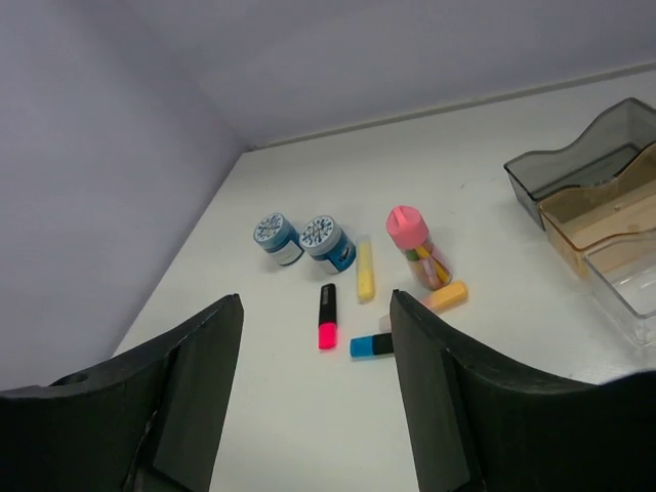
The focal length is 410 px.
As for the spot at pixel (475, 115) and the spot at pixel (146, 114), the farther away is the spot at pixel (146, 114).
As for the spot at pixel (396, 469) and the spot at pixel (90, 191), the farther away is the spot at pixel (90, 191).
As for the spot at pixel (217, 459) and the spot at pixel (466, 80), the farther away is the spot at pixel (466, 80).
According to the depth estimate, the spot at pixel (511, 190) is 55 centimeters from the camera.
